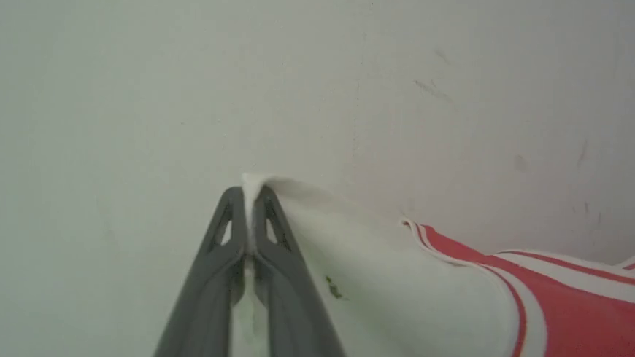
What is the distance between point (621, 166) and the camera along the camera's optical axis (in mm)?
343

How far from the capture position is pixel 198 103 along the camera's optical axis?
0.769ft

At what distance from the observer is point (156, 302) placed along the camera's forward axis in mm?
268

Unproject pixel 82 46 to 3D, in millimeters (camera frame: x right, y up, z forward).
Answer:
(-149, 85, 206)

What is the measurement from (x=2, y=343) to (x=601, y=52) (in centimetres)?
52.7

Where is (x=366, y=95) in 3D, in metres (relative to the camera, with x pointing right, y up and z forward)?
(0.035, 0.060, 0.263)

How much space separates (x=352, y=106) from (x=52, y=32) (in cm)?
20.6

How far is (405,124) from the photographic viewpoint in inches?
10.92

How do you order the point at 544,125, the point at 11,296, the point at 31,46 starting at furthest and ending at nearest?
the point at 544,125 → the point at 11,296 → the point at 31,46

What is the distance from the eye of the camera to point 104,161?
8.99 inches

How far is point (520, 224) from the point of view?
1.091 ft

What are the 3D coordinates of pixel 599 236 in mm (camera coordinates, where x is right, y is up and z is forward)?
(258, -53, 361)

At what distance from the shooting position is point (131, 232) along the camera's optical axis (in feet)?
0.811

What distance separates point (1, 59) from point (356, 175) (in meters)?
0.255

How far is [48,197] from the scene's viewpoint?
22.5 centimetres

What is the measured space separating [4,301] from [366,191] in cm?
29.1

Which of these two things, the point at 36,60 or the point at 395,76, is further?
the point at 395,76

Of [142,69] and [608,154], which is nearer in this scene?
[142,69]

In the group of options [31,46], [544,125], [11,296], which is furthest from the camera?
[544,125]

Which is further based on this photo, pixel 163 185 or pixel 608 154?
pixel 608 154

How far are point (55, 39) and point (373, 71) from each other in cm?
21.3

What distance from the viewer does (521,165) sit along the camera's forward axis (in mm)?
315

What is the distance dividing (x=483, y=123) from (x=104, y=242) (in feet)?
0.989
